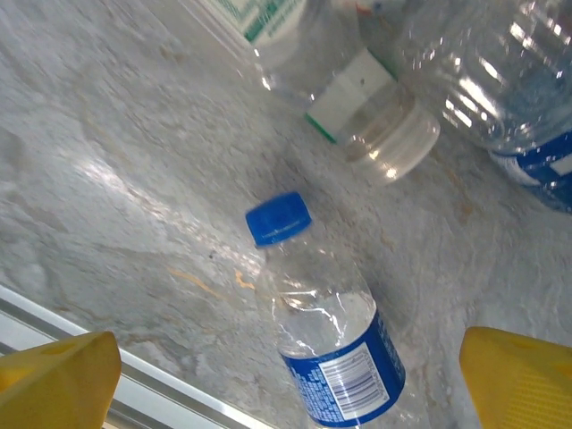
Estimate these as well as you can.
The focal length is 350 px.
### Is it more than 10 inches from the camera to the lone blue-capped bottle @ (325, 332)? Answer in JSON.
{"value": false}

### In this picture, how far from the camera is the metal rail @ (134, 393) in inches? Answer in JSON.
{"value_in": 8.8}

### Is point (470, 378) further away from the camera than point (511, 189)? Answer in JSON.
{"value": false}

